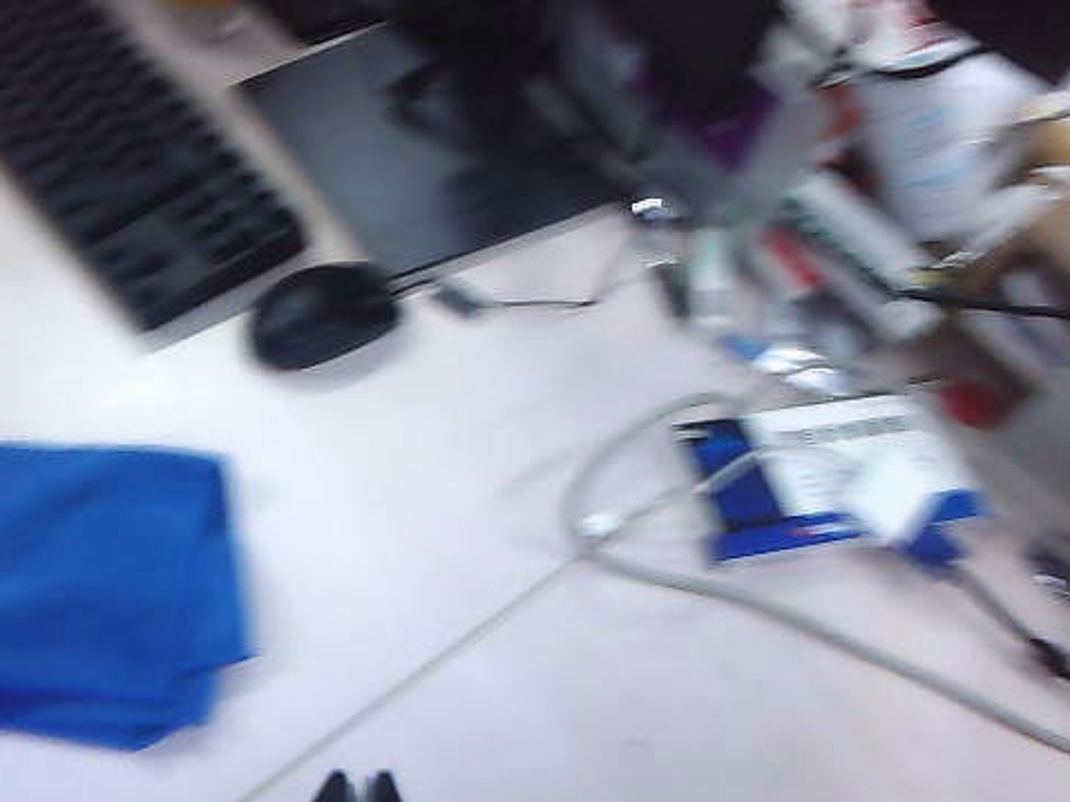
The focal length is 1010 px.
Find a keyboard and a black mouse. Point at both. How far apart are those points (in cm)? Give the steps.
Keyboard: at (83, 123), depth ≈ 70.9 cm
Black mouse: at (316, 313), depth ≈ 65.4 cm
Offset across the image ≈ 21.7 cm
Depth offset = 70.9 − 65.4 = 5.5 cm
Distance = √(offset across the image² + depth offset²) = √(21.7² + 5.5²) = 22.4 cm
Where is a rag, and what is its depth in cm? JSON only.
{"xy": [70, 584], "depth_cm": 53.9}
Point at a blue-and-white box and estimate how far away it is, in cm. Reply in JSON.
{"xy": [818, 472], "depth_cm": 65.7}
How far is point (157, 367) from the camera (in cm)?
65.0
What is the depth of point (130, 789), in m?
0.51
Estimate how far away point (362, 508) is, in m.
0.62
